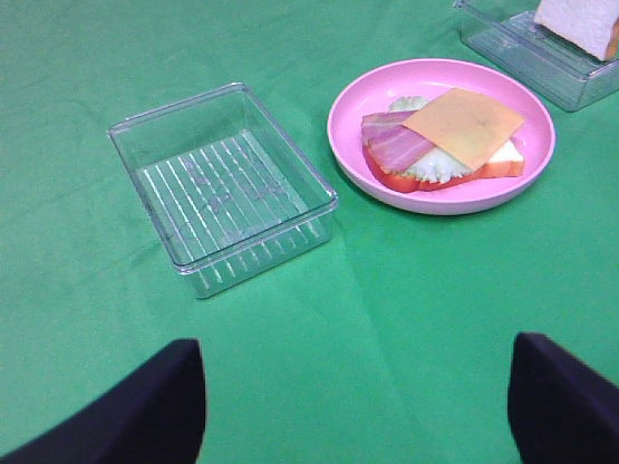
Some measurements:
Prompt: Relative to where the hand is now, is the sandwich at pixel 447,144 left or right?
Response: right

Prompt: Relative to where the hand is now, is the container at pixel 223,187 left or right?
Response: left

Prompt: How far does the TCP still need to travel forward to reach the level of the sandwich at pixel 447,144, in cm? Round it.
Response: 39 centimetres

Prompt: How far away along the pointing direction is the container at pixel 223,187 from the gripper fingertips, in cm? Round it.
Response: 39 centimetres

